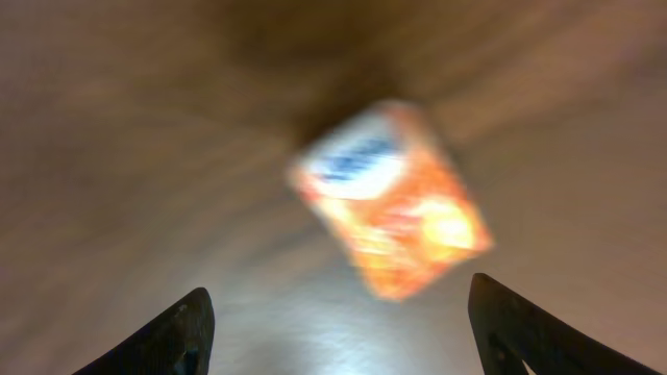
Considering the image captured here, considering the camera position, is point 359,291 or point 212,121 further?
point 359,291

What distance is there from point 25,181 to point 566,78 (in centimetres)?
25.9

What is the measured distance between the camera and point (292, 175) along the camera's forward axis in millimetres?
162

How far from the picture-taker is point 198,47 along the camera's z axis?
0.147 metres

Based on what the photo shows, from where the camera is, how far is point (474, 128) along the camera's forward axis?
0.165 meters

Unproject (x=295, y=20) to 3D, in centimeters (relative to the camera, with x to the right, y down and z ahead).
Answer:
(-1.5, -7.3, 14.8)

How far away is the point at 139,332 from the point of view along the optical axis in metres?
0.067

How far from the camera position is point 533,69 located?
16.2cm

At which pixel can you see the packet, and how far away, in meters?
[391,198], 0.138 meters

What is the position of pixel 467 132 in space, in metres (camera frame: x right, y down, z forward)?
(0.067, -0.026, 0.165)

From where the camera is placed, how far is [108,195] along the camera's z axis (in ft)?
0.511

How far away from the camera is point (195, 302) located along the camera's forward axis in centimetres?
8.5

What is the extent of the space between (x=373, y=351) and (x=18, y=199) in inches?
7.44

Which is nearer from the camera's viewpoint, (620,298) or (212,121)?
(212,121)

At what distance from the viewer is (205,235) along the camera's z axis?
164 millimetres

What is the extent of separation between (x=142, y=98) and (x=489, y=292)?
6.05 inches

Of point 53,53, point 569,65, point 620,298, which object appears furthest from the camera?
point 620,298

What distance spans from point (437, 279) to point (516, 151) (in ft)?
0.254
